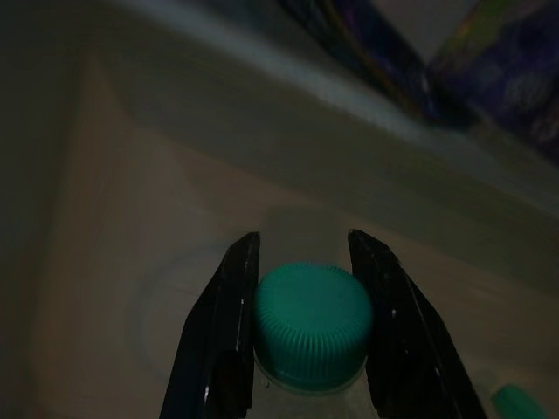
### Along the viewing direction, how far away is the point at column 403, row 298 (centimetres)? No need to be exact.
8 centimetres

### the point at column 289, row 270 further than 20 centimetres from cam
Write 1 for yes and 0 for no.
0

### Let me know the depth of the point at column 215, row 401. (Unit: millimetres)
65 millimetres

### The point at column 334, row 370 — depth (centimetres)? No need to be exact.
7 centimetres

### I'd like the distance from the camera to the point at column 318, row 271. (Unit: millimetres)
84 millimetres

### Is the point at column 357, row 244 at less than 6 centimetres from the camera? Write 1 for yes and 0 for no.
0

